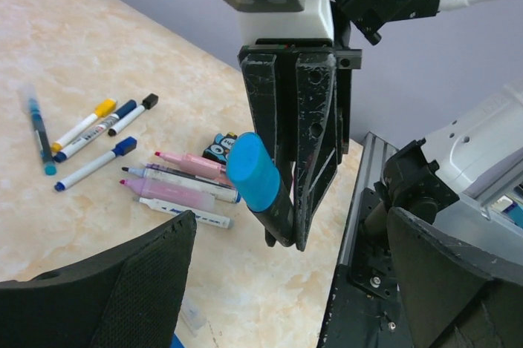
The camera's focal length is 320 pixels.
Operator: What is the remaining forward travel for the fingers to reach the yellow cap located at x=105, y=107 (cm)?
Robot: 24.6 cm or so.
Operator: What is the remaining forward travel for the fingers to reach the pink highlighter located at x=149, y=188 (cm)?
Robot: 13.1 cm or so.
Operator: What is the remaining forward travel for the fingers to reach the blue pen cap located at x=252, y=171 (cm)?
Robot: 0.8 cm or so.
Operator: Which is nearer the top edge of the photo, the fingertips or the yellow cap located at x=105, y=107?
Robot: The yellow cap located at x=105, y=107 is closer to the top edge than the fingertips.
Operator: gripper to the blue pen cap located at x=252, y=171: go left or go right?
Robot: That's left.
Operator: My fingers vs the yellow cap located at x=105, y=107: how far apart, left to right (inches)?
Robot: Roughly 9.5 in left for the yellow cap located at x=105, y=107.
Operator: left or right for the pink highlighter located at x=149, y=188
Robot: Left for the pink highlighter located at x=149, y=188.
